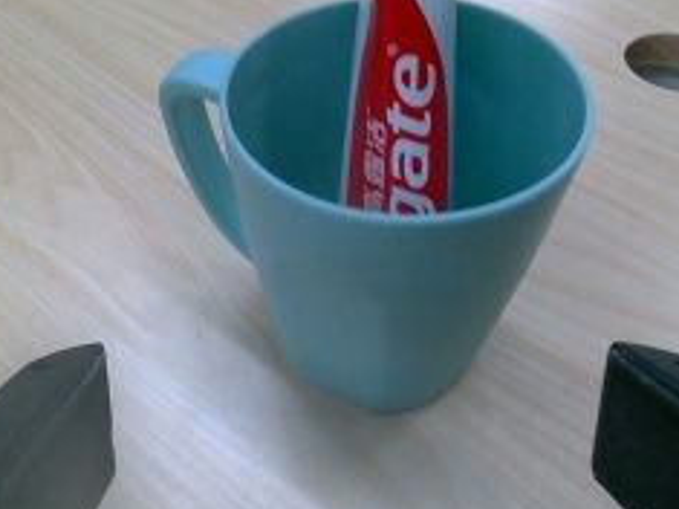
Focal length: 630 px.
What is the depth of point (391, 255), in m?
0.14
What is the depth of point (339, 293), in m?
0.16
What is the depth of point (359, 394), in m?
0.21
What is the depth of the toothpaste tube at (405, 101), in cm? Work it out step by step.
Physical span ~ 2.4 cm
Edges: (351, 99), (452, 103)
Span in the image = sqrt((452 - 351)**2 + (103 - 99)**2) = 101 px
Depth = focal length * physical span / span in the image = 630 * 2.4 / 101 = 15.0 cm
